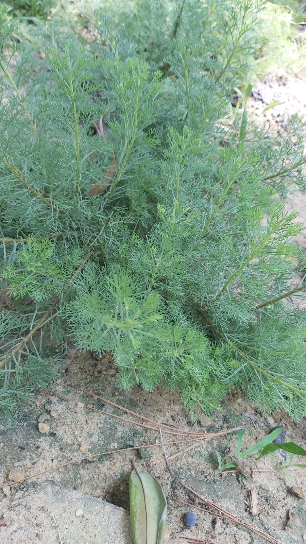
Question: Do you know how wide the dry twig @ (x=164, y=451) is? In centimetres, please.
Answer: 0.2cm

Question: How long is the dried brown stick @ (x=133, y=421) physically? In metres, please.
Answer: 0.215m

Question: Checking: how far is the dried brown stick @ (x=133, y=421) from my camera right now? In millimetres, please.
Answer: 510mm

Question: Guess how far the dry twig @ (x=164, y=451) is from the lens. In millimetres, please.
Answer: 497mm

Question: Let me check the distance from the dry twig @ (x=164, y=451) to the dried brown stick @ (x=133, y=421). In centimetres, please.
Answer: 4.4cm

